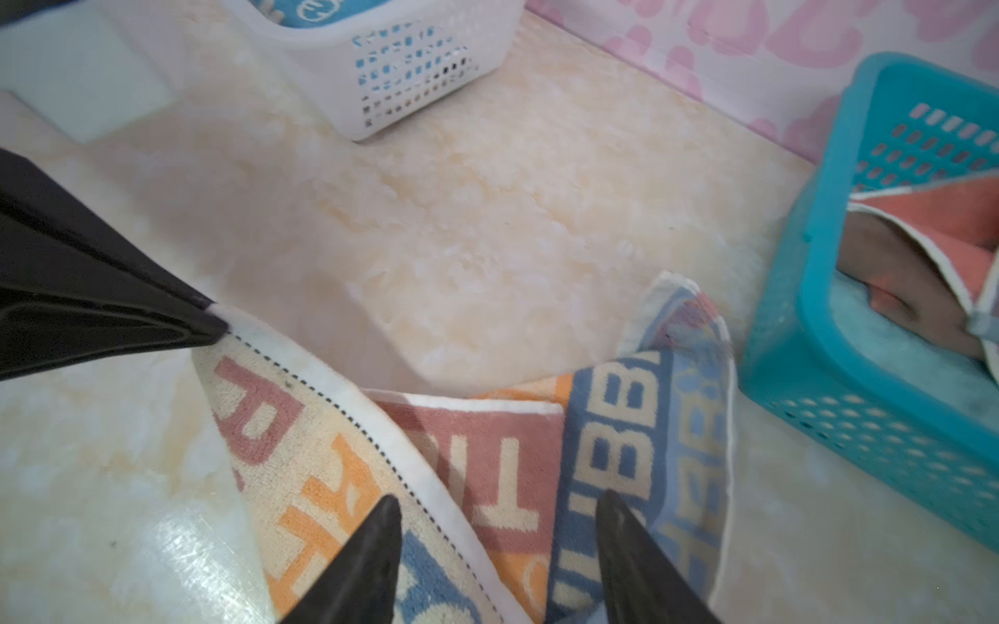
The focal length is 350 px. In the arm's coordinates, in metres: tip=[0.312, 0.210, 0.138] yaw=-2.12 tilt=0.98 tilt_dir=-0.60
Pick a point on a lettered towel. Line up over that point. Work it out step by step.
Lettered towel: pixel (487, 459)
Where the gripper would land: (479, 515)
Gap right in the picture: about 0.004 m
Gap up in the picture: about 0.025 m
Picture right, in the arm's axes = (cos(yaw), sin(yaw)) = (cos(-2.12), sin(-2.12)) = (-0.522, -0.853)
Picture up, in the arm's axes = (-sin(yaw), cos(yaw)) = (0.853, -0.522)
Move = gap right * picture right + gap up * picture up = 0.004 * (-0.522, -0.853) + 0.025 * (0.853, -0.522) = (0.019, -0.016) m
New position = tip + move = (0.312, 0.210) + (0.019, -0.016) = (0.331, 0.194) m
Distance to move = sqrt(0.019^2 + (-0.016)^2) = 0.025 m
Already lined up (within 0.02 m)? 0.025 >= 0.02, so no
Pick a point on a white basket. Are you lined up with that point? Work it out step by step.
White basket: pixel (411, 70)
Where the gripper would land: (479, 515)
Gap right in the picture: about -0.060 m
Gap up in the picture: about 0.297 m
Picture right, in the arm's axes = (cos(yaw), sin(yaw)) = (cos(-2.12), sin(-2.12)) = (-0.522, -0.853)
Picture up, in the arm's axes = (-sin(yaw), cos(yaw)) = (0.853, -0.522)
Move = gap right * picture right + gap up * picture up = -0.060 * (-0.522, -0.853) + 0.297 * (0.853, -0.522) = (0.285, -0.104) m
New position = tip + move = (0.312, 0.210) + (0.285, -0.104) = (0.597, 0.106) m
Distance to move = sqrt(0.285^2 + (-0.104)^2) = 0.303 m
Lined up (within 0.02 m)? 0.303 >= 0.02, so no
